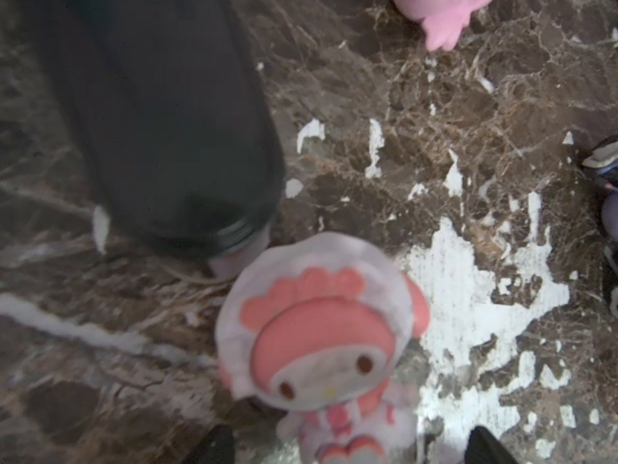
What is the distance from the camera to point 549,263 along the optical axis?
0.477 ft

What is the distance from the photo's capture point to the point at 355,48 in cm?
12.2

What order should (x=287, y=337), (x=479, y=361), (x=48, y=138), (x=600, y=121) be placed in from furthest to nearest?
1. (x=600, y=121)
2. (x=479, y=361)
3. (x=48, y=138)
4. (x=287, y=337)

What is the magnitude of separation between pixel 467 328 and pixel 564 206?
0.253 feet

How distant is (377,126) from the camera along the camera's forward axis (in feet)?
0.405

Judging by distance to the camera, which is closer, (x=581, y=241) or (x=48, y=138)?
(x=48, y=138)

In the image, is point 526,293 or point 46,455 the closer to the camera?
point 46,455

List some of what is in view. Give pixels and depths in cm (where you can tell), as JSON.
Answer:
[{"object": "stapler", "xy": [151, 111]}, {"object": "pink toy", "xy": [321, 339], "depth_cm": 7.7}, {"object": "table", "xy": [12, 344], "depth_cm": 9.5}]

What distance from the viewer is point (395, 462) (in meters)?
0.122

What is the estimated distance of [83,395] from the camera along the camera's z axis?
99 millimetres

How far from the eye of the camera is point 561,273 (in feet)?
0.484

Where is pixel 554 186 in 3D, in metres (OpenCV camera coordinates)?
(0.116, -0.020, 0.147)

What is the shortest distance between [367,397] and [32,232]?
0.314 ft

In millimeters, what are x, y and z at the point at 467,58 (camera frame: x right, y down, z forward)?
(66, -67, 135)

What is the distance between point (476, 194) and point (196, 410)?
0.419 ft

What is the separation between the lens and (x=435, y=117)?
130 millimetres

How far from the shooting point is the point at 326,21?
0.119 meters
